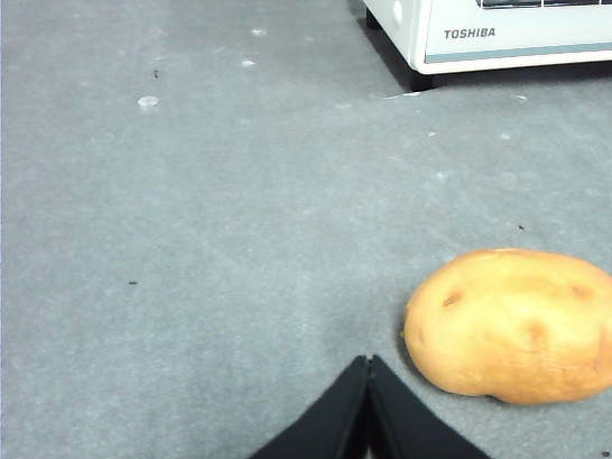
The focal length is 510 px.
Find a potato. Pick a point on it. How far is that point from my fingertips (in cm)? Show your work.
Where the fingertips would meet: pixel (371, 392), depth ≈ 12.3 cm
Potato: pixel (525, 326), depth ≈ 18.8 cm
Forward = object depth - fingertip depth = 18.8 - 12.3 = 6.5 cm
Right of the fingertips ≈ 5.7 cm
Down from the fingertips ≈ -0.9 cm
Straight-line distance = √(forward² + right² + down²) = √(6.5² + 5.7² + (-0.9)²) = 8.7 cm
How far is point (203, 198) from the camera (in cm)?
31.3
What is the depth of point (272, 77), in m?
0.430
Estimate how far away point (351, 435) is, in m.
0.095
